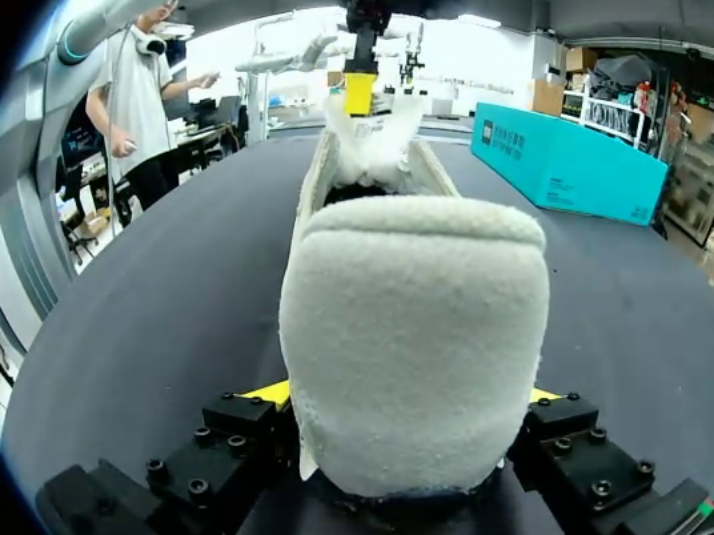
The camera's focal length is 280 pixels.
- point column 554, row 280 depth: 20.4 cm.
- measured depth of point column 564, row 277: 20.7 cm.
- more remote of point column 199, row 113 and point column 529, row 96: Point column 199, row 113.
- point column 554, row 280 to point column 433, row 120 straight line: 144.1 cm.
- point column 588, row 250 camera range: 24.3 cm.
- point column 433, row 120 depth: 135.9 cm.
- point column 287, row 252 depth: 25.2 cm.
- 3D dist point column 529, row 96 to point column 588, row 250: 268.3 cm.
